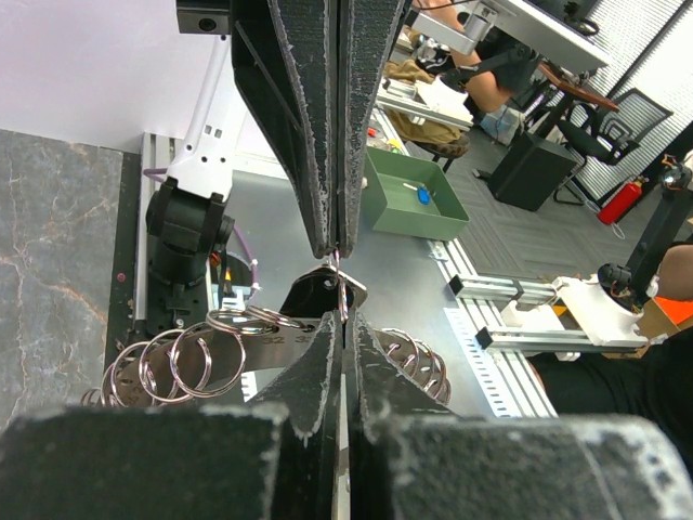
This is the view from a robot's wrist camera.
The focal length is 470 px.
sensor-to-surface at (297, 373) distance:
9.5 centimeters
the surface at (237, 283) z distance from camera:
62.6 centimeters
distance the surface at (571, 163) to the surface at (237, 283):
306.9 centimeters
camera distance difference the surface at (571, 163) vs the surface at (250, 173):
229.9 centimeters
camera range to the surface at (636, 400):
86.2 centimeters
depth separation the surface at (126, 382) to the surface at (456, 365):
52.7 centimeters
